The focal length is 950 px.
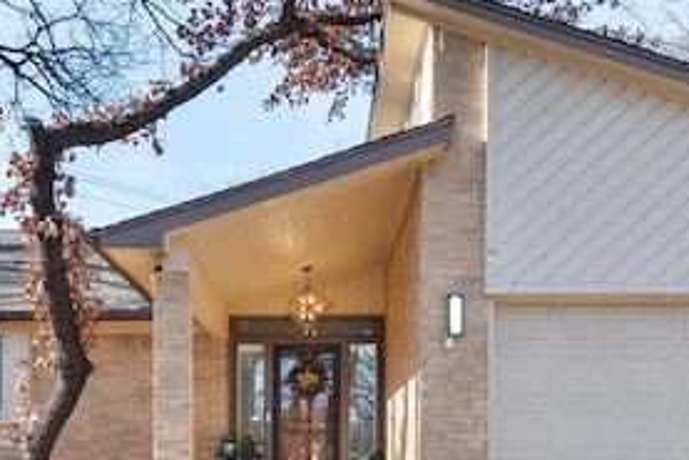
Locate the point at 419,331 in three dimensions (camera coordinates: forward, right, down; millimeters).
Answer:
(9452, 754, 1024)

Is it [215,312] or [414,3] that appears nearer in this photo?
[414,3]

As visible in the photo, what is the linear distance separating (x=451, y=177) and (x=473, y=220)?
479 mm

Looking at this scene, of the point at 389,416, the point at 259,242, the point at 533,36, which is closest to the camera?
the point at 533,36

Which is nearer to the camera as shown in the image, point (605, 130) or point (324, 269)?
point (605, 130)

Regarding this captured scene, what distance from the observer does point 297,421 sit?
14.2 m

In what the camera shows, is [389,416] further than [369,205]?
Yes

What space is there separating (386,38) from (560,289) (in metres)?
3.59

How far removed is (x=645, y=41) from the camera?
1611 cm

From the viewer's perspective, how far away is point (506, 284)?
30.3 feet

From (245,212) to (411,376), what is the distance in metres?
2.51

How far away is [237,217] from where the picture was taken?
31.1 feet

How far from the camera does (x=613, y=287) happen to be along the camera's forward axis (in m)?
9.14

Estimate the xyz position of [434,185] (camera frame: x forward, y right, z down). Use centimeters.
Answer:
(950, 90, -44)

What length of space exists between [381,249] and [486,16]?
488cm

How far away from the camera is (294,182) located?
29.8 feet

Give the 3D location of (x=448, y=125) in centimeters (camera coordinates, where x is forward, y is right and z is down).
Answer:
(926, 103, -100)

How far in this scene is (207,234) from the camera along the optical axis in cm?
979

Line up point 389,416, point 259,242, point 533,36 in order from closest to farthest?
point 533,36, point 259,242, point 389,416

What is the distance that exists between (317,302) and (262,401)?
6.16 ft

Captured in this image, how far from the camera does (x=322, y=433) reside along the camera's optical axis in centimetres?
1413

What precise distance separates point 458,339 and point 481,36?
3032mm

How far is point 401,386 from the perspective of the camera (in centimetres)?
1145
